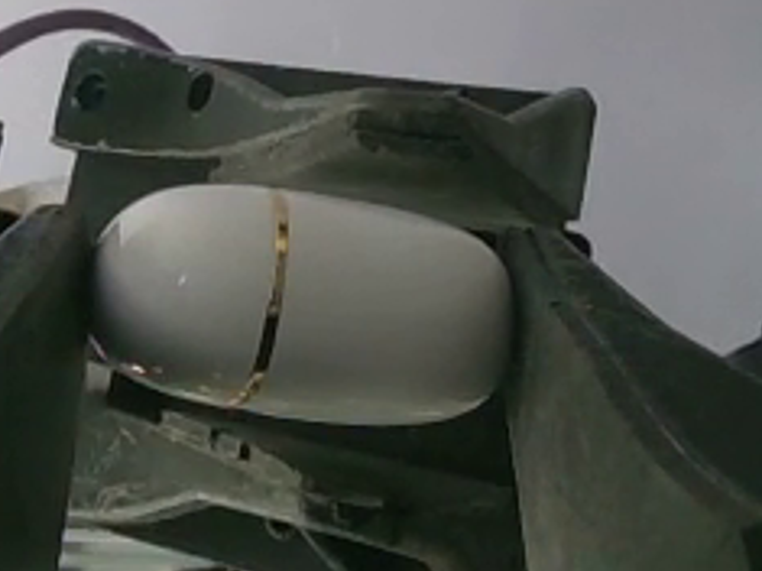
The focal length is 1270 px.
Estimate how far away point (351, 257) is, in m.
0.132
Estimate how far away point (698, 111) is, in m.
0.688
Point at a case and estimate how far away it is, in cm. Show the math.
Position in the image: (299, 309)
Edge pixels: (93, 280), (511, 332)
Apparent span = sqrt((511 - 93)^2 + (332 - 280)^2) = 421 px
Actual span: about 4.5 cm
Distance from the camera = focal length * actual span / apparent span = 1270 * 4.5 / 421 = 13.6 cm
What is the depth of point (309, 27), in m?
0.683
